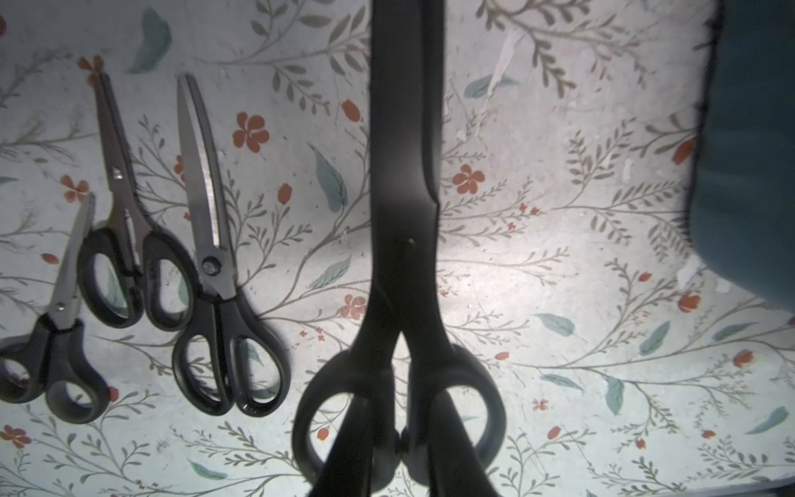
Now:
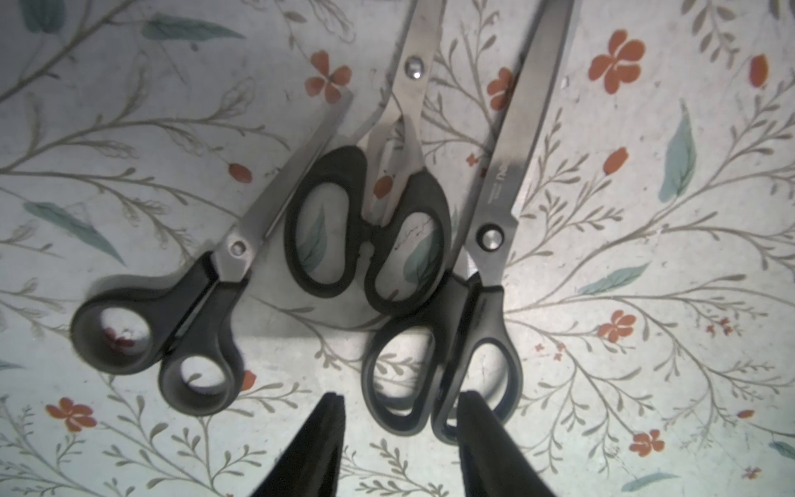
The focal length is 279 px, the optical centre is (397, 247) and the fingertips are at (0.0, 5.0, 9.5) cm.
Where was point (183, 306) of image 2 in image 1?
[40, 351]
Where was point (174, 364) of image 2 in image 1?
[51, 390]
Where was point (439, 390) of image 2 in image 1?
[223, 379]
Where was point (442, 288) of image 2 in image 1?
[195, 306]
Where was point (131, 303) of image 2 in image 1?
[7, 355]
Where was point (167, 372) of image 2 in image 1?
[49, 397]
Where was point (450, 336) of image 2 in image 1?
[213, 339]
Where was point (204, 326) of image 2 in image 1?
[57, 361]
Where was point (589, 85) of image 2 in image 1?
[239, 151]
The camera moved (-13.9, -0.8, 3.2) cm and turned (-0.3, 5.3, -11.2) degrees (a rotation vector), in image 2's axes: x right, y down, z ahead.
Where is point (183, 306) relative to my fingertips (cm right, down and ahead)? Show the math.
Match in image 1: (40, 351)
Lens distortion: small
Without the rotation = (40, 351) rotated by (0.3, -5.3, 11.2) degrees = (-53, 280)
Disparity in x = -53 − 183 = -236 px
Pixels from centre = -53 − 397 = -450 px
Depth = (focal length × move right − pixels from centre × move ahead) / disparity = (279 × (-13.9) − (-450) × 3.2) / (-236) = (-3878.1 − (-1440)) / (-236) = -2438.1 / (-236) = 10.3 cm
Right of the camera ≈ -7.9 cm
Down from the camera ≈ 2.0 cm
Offset = (right, down, depth) − fingertips = (-7.9, 2.0, 10.3) − (0.0, 5.0, 9.5) = (-7.9, -3.0, 0.8) cm
Is that point where the fingertips would close? no
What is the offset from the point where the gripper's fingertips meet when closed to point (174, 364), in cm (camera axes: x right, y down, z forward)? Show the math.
Match in image 1: (51, 390)
Lens distortion: small
Without the rotation = (51, 390) rotated by (0.3, -5.3, 11.2) degrees = (-48, 326)
Disparity in x = -48 − 174 = -222 px
Pixels from centre = -48 − 397 = -445 px
Depth = (focal length × move right − pixels from centre × move ahead) / disparity = (279 × (-13.9) − (-445) × 3.2) / (-222) = (-3878.1 − (-1424)) / (-222) = -2454.1 / (-222) = 11.1 cm
Right of the camera ≈ -8.9 cm
Down from the camera ≈ 4.4 cm
Offset = (right, down, depth) − fingertips = (-8.9, 4.4, 11.1) − (0.0, 5.0, 9.5) = (-8.9, -0.6, 1.6) cm
Is that point where the fingertips would close? no
